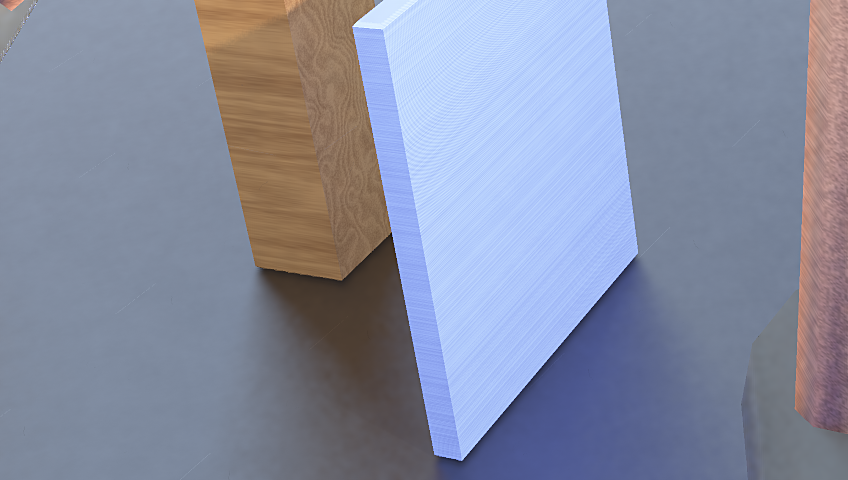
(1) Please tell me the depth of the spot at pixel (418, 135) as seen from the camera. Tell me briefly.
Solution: Somewhere near 2055 millimeters.
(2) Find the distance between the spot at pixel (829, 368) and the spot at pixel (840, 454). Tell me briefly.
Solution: I get 21 millimeters.
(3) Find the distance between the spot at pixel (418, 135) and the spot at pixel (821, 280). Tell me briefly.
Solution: I'd say 1561 millimeters.
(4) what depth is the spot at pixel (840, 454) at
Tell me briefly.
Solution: 508 millimeters, roughly.
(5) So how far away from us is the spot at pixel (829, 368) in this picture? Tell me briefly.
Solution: Looks like 510 millimeters.
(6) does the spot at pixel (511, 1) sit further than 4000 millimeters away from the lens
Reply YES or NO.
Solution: NO
